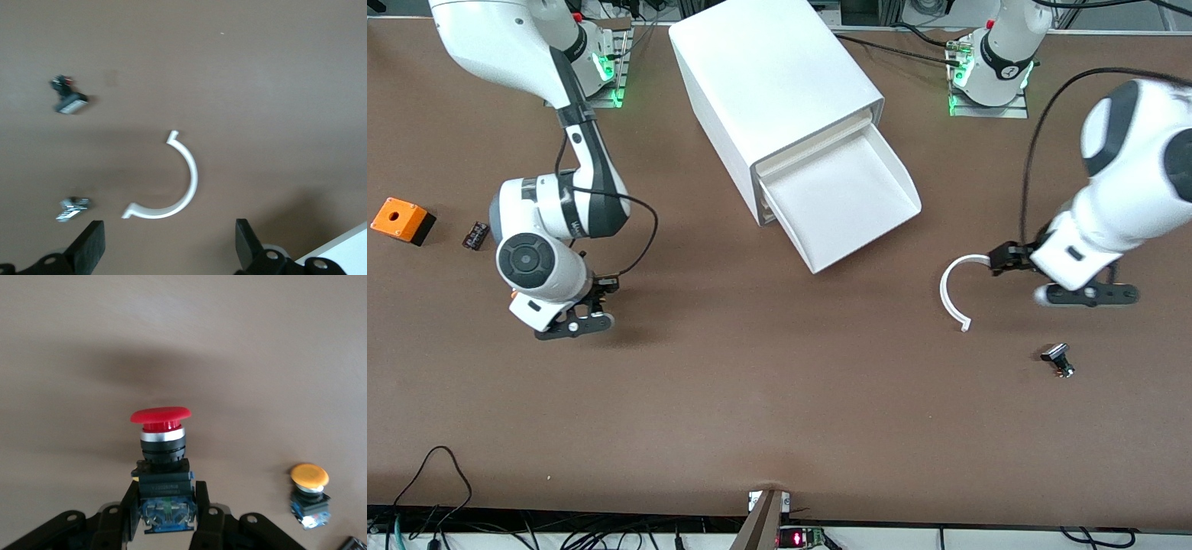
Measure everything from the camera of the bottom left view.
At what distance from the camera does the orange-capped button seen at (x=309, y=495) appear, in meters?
0.27m
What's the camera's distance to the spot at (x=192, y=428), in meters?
0.25m
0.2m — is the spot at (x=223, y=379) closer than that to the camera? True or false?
false
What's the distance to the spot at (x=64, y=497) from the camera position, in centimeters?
26cm
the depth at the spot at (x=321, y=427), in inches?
11in
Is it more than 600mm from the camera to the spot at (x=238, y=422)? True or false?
false
